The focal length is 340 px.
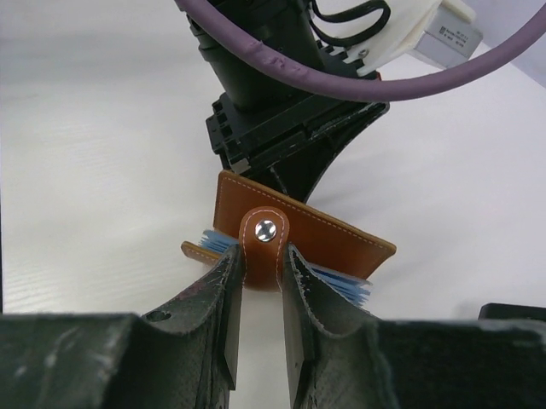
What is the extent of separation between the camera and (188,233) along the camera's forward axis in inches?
9.81

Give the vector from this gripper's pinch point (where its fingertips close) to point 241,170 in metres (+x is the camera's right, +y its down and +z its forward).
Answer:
(-0.013, -0.040, 0.029)

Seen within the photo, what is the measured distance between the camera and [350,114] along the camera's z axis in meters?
0.182

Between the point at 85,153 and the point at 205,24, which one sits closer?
the point at 205,24

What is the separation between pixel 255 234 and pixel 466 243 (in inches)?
9.20

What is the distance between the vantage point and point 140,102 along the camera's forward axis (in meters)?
0.324

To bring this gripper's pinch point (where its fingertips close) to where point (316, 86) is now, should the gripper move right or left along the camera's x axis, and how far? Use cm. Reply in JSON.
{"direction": "right", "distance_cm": 2.0}

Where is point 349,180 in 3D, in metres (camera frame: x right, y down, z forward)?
(0.072, -0.025, 0.313)

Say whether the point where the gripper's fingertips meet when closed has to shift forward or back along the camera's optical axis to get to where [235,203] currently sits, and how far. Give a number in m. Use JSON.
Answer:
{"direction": "forward", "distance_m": 0.034}

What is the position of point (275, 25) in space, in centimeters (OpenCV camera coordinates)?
(0.1, -8.5, 15.5)

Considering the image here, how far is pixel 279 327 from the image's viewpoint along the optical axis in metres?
0.219

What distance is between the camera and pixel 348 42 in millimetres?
184

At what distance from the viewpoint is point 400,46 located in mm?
166

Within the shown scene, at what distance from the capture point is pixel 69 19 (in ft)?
1.276

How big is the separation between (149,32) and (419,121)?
13.49 inches

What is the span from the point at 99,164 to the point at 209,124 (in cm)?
12.2

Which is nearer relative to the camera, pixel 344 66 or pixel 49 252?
pixel 344 66

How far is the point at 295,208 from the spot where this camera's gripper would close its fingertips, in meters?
0.036

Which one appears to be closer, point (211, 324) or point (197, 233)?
point (211, 324)

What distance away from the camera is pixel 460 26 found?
17.4 cm

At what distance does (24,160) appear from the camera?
261 mm

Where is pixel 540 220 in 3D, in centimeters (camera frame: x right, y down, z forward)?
(26.9, 1.3, 33.2)

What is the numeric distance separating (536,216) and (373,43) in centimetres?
28.4

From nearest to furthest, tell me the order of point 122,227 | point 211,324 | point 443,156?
point 211,324, point 122,227, point 443,156

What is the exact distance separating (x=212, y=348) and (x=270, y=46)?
0.451ft

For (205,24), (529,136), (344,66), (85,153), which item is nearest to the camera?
(205,24)

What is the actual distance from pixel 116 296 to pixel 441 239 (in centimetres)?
26.1
